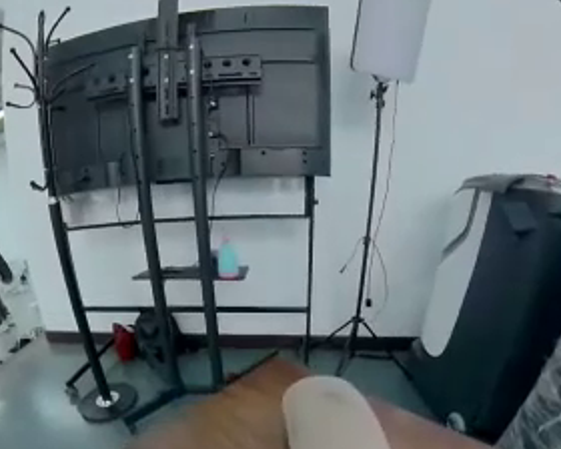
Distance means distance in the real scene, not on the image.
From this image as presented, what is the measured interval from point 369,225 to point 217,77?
2.656 ft

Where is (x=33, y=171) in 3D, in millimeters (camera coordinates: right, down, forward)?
(-1450, -409, 1563)

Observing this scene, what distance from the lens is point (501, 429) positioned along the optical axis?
807mm

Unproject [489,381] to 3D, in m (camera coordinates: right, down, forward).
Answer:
(0.752, 0.499, 0.842)

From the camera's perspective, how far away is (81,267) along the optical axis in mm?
1533

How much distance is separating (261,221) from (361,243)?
0.509 m

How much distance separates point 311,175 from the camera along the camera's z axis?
1173mm

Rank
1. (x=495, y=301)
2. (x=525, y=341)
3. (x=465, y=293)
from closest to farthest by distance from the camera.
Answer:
1. (x=525, y=341)
2. (x=495, y=301)
3. (x=465, y=293)

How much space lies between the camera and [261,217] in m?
1.325

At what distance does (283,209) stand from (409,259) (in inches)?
28.14

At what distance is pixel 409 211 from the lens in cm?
149.0

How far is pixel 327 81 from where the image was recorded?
3.820 feet

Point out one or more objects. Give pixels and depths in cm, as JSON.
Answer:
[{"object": "stand", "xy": [199, 145], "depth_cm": 105.2}]

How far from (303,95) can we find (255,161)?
0.309m

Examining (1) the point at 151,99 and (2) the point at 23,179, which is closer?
(1) the point at 151,99

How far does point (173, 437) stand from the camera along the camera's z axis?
0.740 feet

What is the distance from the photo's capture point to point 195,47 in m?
1.007

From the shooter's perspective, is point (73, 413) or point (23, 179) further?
point (23, 179)
